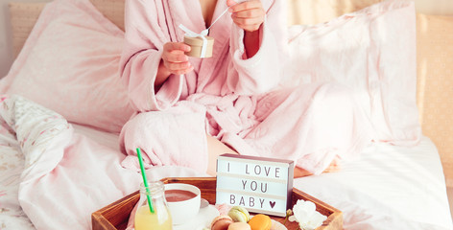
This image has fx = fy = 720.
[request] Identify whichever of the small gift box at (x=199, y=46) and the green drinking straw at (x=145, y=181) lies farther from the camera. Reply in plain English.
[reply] Comparing how far the small gift box at (x=199, y=46) and the green drinking straw at (x=145, y=181) are from the camera, the farther is the small gift box.
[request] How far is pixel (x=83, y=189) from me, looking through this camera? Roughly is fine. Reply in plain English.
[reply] The camera depth at pixel (x=83, y=189) is 2.0 m.
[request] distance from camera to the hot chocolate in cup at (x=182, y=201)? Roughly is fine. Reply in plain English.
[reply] From the viewpoint of this photo, the hot chocolate in cup at (x=182, y=201) is 1.7 m away.
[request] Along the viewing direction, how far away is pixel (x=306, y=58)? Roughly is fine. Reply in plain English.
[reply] Seen from the camera, pixel (x=306, y=58) lies at a depth of 2.9 m.
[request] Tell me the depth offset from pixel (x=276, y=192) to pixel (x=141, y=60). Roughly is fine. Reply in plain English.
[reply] Subtracting the depth of pixel (x=276, y=192) from that of pixel (x=141, y=60) gives 0.6 m.
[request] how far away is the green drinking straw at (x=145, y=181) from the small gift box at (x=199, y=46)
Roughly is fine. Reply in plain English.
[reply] Between the small gift box at (x=199, y=46) and the green drinking straw at (x=145, y=181), the distance is 0.6 m.
